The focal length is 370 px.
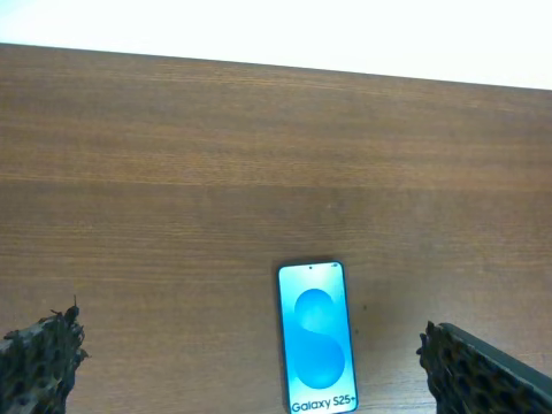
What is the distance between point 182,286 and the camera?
383mm

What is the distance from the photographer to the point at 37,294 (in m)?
0.349

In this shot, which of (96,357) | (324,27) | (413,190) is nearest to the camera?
(96,357)

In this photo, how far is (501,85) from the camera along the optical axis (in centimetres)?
52.8

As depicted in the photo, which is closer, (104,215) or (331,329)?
(104,215)

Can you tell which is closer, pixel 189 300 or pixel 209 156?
pixel 189 300

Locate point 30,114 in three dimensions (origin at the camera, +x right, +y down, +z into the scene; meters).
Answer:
(-0.256, -0.097, 0.375)

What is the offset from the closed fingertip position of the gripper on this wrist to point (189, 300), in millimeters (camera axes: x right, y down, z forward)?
(-85, 63, 287)

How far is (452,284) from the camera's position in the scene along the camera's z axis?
45.8cm

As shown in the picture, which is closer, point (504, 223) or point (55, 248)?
point (55, 248)

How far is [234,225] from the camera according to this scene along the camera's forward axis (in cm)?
40.7

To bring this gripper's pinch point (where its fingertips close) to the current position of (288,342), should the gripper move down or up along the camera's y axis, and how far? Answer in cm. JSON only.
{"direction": "down", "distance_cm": 10.8}

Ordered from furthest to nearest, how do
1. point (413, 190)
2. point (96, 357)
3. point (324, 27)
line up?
point (413, 190) > point (324, 27) > point (96, 357)

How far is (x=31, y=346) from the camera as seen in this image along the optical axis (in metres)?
0.080

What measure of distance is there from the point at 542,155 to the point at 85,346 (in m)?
0.611

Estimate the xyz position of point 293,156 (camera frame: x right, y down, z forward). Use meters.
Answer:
(0.020, -0.058, 0.437)

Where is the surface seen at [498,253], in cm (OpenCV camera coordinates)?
(28.0, 5.9, 48.1)

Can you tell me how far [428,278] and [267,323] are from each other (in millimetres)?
202

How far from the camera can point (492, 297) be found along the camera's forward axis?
0.469 meters

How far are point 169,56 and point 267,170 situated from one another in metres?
0.172

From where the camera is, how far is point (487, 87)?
52.1cm

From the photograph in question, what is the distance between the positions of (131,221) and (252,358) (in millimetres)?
190

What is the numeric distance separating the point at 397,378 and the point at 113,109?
16.99 inches

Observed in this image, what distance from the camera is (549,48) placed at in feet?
1.478

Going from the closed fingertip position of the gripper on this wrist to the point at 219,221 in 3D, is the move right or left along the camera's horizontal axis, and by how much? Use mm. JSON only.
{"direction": "left", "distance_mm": 57}

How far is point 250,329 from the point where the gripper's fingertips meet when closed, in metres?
0.313

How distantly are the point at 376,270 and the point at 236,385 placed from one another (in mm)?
200
